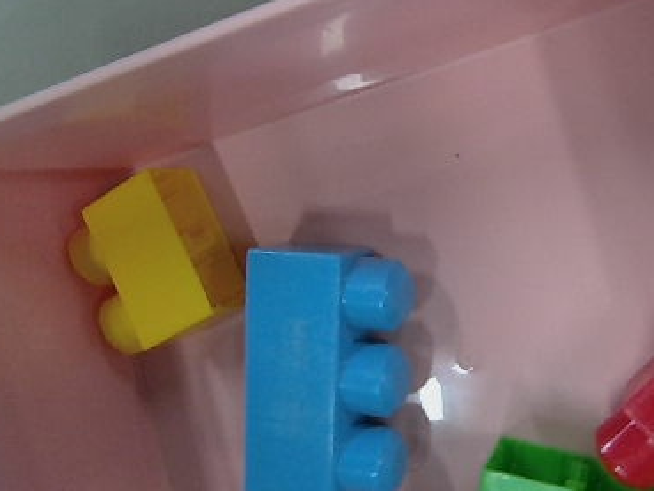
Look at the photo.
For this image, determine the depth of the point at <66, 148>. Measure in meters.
0.314 meters

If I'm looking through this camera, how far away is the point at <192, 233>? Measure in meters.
0.333 meters

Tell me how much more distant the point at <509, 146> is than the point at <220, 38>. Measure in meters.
0.072 meters

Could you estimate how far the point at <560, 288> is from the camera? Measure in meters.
0.299 meters

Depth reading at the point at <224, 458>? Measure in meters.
0.365 meters

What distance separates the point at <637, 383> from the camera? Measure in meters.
0.276 meters

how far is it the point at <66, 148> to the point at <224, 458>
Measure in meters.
0.147 meters

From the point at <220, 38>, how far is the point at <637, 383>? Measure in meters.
0.178 meters

